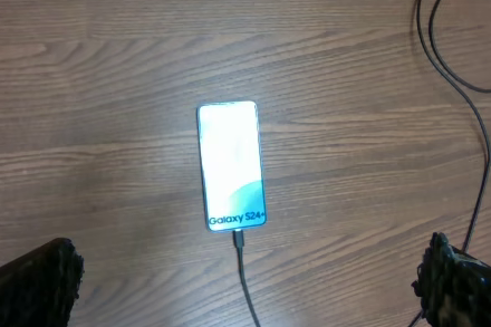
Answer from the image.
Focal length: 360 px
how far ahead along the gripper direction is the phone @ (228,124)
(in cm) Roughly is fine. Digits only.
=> 34
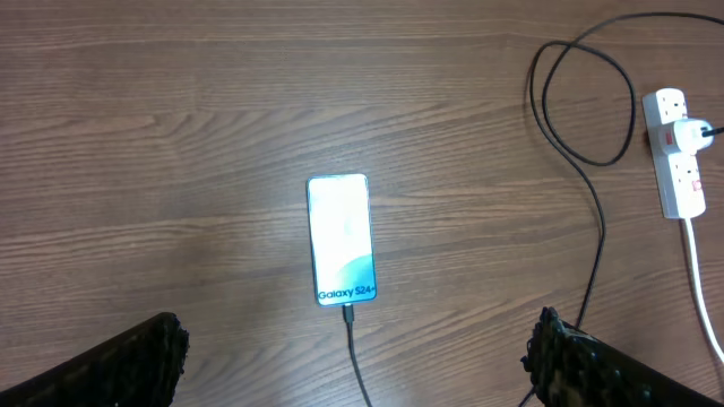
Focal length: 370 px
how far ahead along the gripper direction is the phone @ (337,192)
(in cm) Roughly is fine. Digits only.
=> 34
